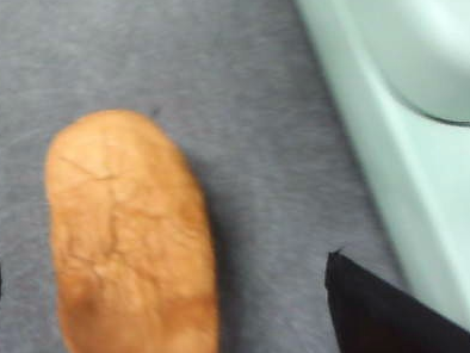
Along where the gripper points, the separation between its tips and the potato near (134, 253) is 3 cm.
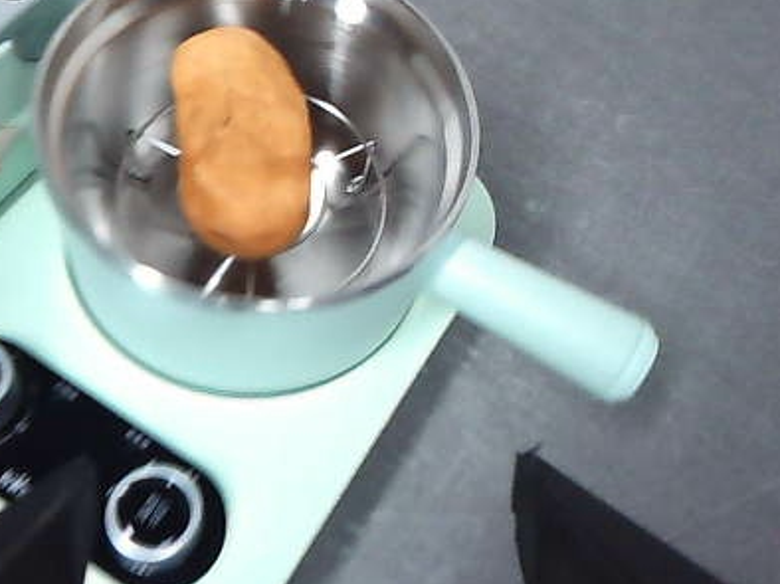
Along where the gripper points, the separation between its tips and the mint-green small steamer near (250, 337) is 17 cm.
